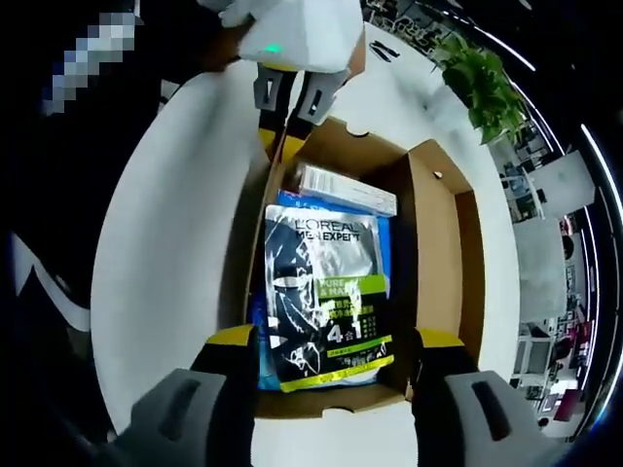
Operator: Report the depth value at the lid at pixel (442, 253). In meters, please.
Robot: approximately 0.232 meters
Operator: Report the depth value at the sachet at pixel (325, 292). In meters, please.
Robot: approximately 0.176 meters
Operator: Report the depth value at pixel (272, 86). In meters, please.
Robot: approximately 0.150 meters
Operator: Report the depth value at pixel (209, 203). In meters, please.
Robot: approximately 0.216 meters
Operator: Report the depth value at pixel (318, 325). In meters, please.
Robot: approximately 0.163 meters
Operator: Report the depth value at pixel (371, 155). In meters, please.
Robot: approximately 0.251 meters
